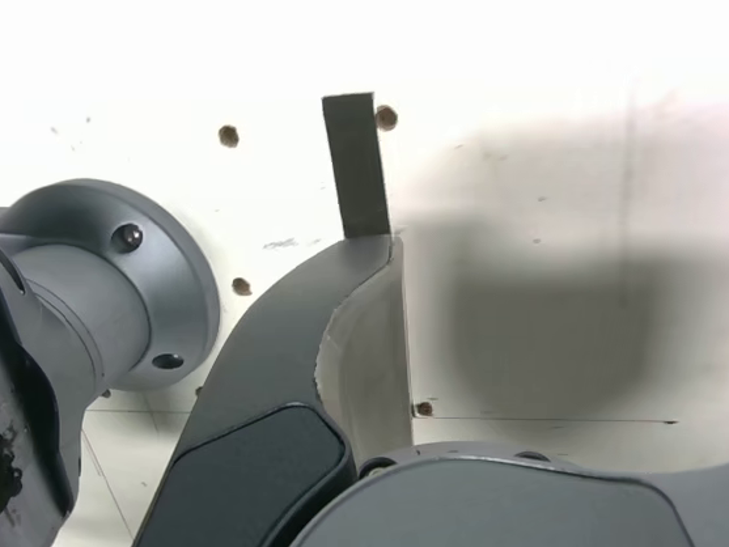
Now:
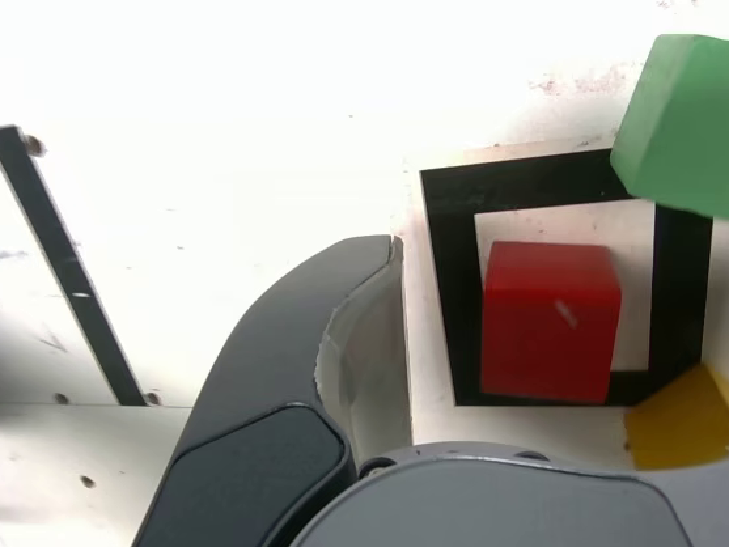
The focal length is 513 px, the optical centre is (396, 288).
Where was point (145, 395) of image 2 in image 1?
[416, 405]
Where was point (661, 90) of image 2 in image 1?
out of view
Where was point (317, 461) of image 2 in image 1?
on the gripper
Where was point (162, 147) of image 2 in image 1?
[561, 128]
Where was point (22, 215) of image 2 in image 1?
[335, 197]
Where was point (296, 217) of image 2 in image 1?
[698, 213]
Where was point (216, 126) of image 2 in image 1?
[641, 109]
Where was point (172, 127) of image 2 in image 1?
[583, 106]
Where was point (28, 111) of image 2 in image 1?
[395, 78]
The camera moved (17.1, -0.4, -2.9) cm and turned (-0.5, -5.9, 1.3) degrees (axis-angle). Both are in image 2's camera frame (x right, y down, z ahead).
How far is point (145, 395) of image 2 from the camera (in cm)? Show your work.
In image 1: (416, 405)
Lens distortion: small
With the camera's turn undone = (416, 405) rotated by (0.5, 5.9, -1.3) degrees = (472, 400)
Shift in x = 472 − 145 = 327 px
Pixels from centre = 472 − 396 = 76 px
Depth = (focal length × move right − pixels from centre × move ahead) / shift = (513 × 17.1 − 76 × (-2.9)) / 327 = (8772.3 − (-220.4)) / 327 = 8992.7 / 327 = 27.5 cm
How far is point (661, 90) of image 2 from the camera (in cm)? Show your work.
In image 1: out of view, so can't triangulate
Estimated depth ≈ 13.1 cm
